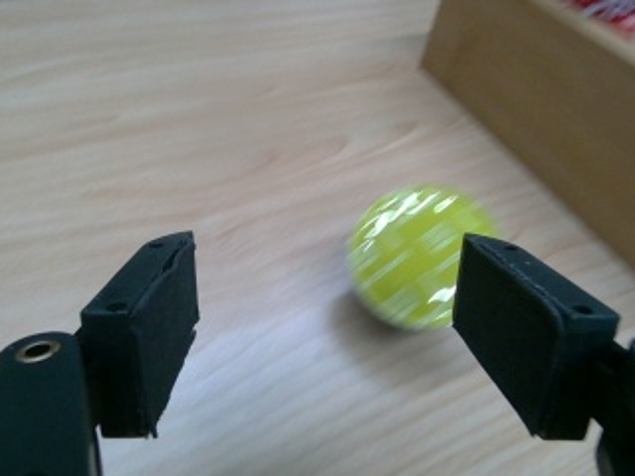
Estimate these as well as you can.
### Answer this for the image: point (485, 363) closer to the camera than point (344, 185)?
yep

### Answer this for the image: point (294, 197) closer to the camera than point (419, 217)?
nope

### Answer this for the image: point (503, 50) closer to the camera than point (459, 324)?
nope

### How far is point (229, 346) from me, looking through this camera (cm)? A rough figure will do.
Its depth is about 16 centimeters.

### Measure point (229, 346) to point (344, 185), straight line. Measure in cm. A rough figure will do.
I get 11 centimeters.

